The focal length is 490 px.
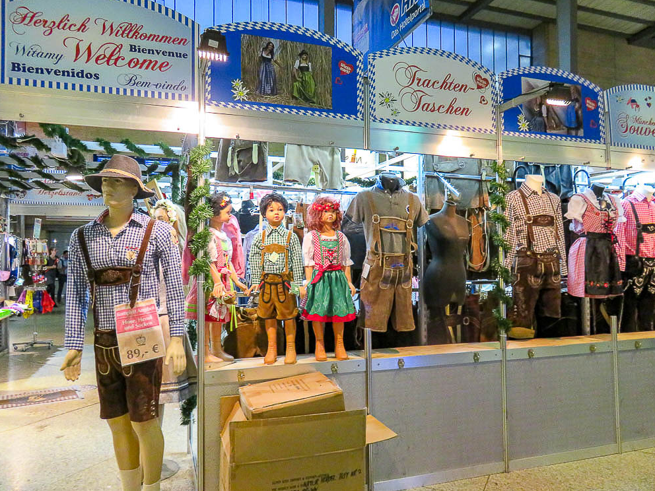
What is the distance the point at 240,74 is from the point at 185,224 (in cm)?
112

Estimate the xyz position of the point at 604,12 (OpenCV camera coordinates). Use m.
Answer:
(5.78, -4.86, 10.30)

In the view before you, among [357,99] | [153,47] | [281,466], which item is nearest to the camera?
[281,466]

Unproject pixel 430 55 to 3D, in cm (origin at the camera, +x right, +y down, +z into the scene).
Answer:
(81, -149, 388)

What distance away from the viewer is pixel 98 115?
117 inches

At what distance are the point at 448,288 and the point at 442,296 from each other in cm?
8

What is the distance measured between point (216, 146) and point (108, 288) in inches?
64.4

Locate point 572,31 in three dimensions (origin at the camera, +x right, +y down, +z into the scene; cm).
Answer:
(463, -404, 932)

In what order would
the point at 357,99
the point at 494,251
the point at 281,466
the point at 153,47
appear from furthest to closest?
the point at 494,251, the point at 357,99, the point at 153,47, the point at 281,466

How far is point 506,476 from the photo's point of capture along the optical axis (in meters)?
3.58

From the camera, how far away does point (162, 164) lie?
473 centimetres

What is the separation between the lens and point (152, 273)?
265 centimetres

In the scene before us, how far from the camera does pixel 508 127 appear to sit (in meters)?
4.17

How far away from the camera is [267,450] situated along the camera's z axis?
8.11ft

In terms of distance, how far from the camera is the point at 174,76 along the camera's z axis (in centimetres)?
312

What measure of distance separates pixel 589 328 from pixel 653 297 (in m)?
0.76

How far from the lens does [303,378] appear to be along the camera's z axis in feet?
10.0

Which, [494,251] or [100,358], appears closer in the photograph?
[100,358]

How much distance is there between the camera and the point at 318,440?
2561mm

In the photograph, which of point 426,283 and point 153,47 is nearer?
point 153,47

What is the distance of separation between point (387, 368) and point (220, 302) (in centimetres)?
123

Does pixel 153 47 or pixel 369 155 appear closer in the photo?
pixel 153 47

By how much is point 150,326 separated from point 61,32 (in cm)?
179
